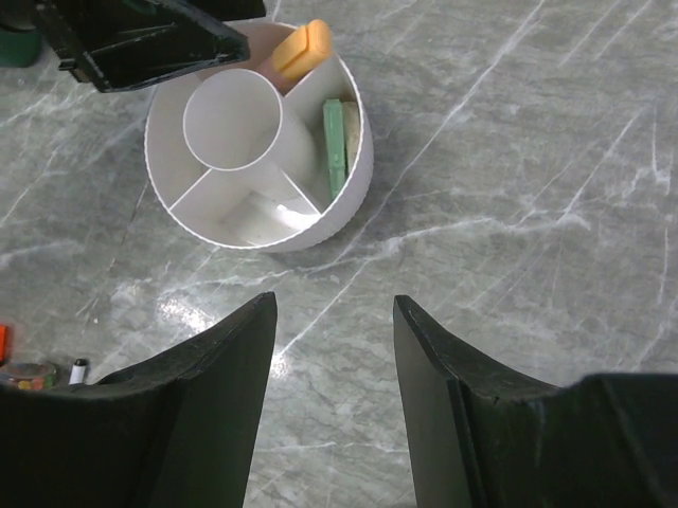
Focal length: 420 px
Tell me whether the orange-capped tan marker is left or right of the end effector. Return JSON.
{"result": "left"}
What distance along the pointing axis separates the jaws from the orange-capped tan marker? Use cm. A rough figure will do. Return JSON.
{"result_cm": 17}
